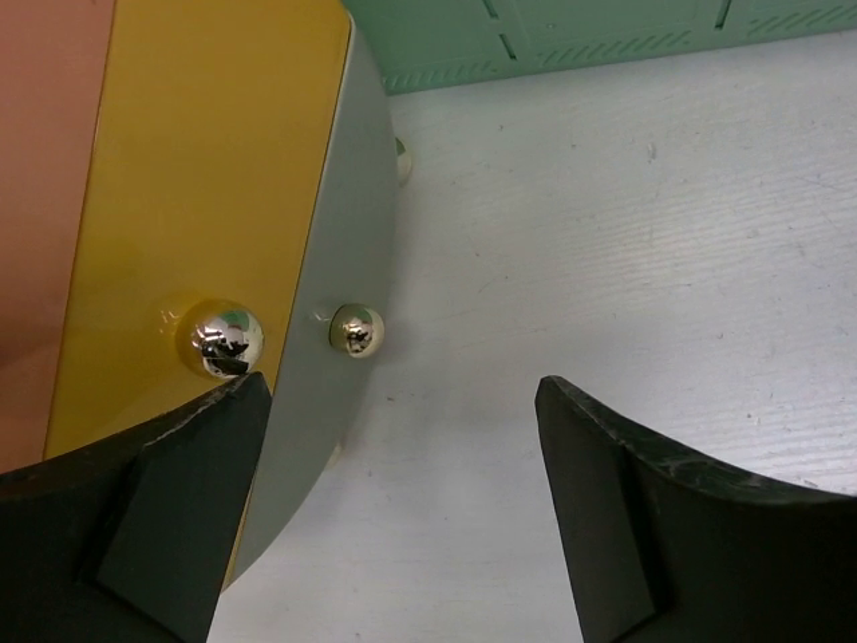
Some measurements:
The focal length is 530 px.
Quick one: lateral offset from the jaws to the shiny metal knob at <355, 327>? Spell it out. two centimetres to the left
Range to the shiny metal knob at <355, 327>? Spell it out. twenty centimetres
